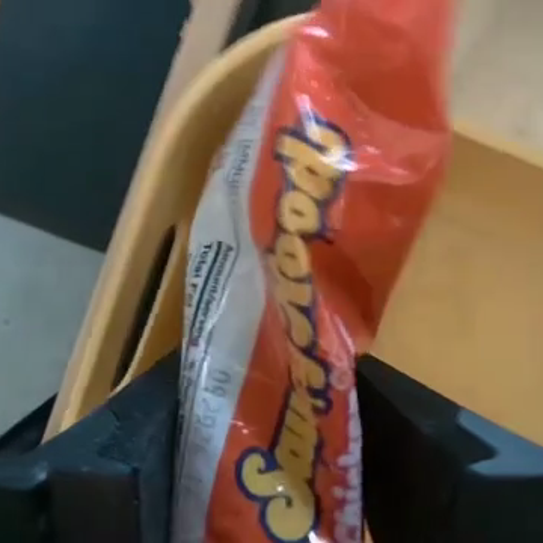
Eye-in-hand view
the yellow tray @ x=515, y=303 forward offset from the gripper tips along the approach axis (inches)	2.1
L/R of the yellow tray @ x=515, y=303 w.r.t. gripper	right
